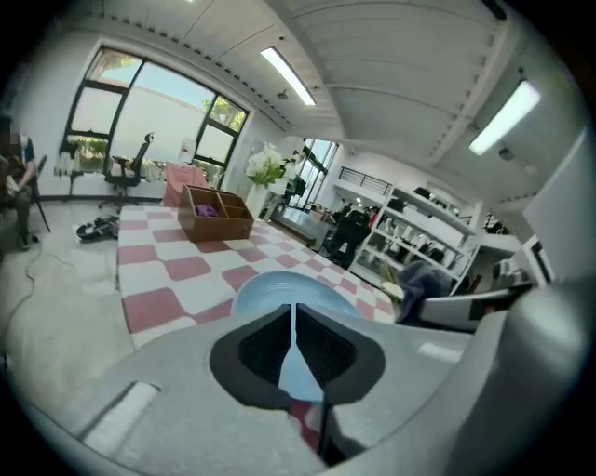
From the camera, the surface at (312, 154) is more distant than the plate @ (271, 290) by 15.3ft.
From the camera, the surface at (277, 141) is more distant than the surface at (382, 149) by 3.7ft.
From the camera, the surface at (299, 226) is more distant than the surface at (259, 199) by 10.2ft.
From the camera, the surface at (315, 165) is more distant than the surface at (209, 119) by 10.0ft.
The distance of the plate @ (271, 290) from the surface at (315, 165) is about 19.1ft.
